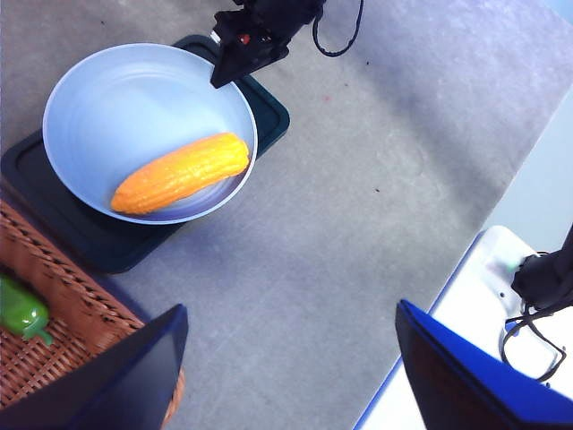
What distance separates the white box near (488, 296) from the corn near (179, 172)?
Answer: ~37.7 cm
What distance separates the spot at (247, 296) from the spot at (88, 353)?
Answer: ~14.8 cm
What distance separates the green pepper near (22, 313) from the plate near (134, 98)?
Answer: ~24.7 cm
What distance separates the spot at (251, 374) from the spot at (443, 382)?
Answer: ~32.6 cm
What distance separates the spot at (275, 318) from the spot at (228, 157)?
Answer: ~17.1 cm
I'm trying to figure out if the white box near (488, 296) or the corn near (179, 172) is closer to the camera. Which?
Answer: The corn
